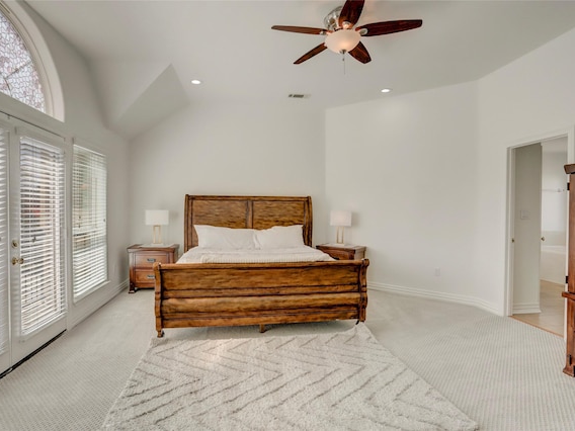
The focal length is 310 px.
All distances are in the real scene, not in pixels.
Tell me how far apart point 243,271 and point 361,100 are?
3329 mm

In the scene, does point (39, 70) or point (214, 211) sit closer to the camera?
point (39, 70)

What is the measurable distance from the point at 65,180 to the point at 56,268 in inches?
34.0

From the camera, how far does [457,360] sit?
2.60 m

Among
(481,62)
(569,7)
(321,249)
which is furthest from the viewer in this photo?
(321,249)

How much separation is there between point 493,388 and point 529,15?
3010 mm

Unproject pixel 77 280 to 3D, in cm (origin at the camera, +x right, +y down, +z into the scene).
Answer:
(-229, 71, 329)

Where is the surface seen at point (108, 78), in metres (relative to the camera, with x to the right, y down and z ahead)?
(-2.13, -1.64, 3.63)

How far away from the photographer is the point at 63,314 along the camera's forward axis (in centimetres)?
297

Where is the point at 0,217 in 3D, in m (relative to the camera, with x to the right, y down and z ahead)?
(-2.09, 0.01, 2.19)

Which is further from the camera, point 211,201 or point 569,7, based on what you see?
point 211,201

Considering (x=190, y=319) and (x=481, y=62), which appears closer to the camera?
(x=190, y=319)

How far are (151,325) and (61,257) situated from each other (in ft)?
3.64

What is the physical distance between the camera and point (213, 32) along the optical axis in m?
2.90

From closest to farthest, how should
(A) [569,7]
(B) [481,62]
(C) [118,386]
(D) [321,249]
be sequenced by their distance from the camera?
1. (C) [118,386]
2. (A) [569,7]
3. (B) [481,62]
4. (D) [321,249]

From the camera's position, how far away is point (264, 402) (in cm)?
196

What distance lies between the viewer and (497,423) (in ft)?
6.04

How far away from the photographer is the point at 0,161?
7.20 feet

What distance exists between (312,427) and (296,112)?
448 centimetres

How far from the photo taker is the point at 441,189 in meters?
4.37

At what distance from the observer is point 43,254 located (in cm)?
270

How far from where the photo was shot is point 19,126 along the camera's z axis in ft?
7.73

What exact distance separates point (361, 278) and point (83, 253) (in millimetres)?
3094
